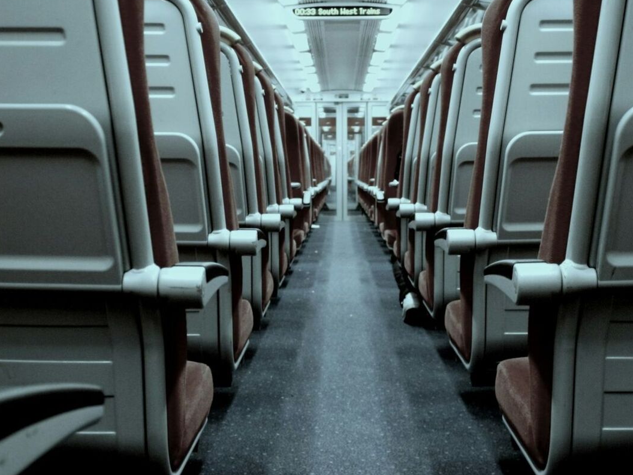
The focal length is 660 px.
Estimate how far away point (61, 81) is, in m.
1.08
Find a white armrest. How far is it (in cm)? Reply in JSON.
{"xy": [538, 279], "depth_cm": 108.9}
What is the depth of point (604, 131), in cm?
106.5
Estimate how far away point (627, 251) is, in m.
1.11
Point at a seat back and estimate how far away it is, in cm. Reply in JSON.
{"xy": [21, 132], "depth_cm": 106.5}
